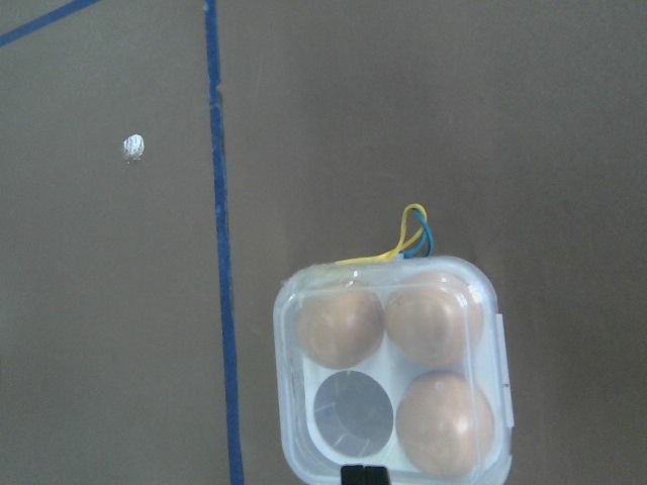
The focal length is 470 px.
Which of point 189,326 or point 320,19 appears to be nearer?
point 320,19

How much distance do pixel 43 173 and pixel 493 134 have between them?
1.167 feet

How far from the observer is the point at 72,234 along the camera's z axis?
0.38 m

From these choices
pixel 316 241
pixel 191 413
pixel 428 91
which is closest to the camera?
pixel 428 91

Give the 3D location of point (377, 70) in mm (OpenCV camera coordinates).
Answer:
(31, -100, 273)

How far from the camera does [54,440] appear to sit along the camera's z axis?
0.38m

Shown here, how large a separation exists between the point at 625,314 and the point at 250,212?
0.22 metres

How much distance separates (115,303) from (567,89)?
328 millimetres

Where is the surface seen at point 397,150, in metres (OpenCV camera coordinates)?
(0.042, -0.052, 0.267)

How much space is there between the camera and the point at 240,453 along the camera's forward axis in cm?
30.2

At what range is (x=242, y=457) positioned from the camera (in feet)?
0.99

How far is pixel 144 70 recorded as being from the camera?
0.35 metres

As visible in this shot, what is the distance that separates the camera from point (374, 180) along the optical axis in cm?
27.2

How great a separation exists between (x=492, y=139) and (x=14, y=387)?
42.7 centimetres

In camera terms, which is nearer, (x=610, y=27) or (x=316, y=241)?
(x=610, y=27)

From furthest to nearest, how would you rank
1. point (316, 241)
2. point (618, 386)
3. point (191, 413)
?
point (191, 413) → point (316, 241) → point (618, 386)

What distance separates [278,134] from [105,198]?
0.16 m

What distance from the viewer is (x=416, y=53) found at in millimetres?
264

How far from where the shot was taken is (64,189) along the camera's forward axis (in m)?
0.38

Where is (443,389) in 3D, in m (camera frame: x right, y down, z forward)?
(0.054, 0.068, 0.214)

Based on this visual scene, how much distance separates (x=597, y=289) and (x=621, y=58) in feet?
0.37

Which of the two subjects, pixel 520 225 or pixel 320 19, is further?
pixel 320 19

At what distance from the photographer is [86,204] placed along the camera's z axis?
369mm
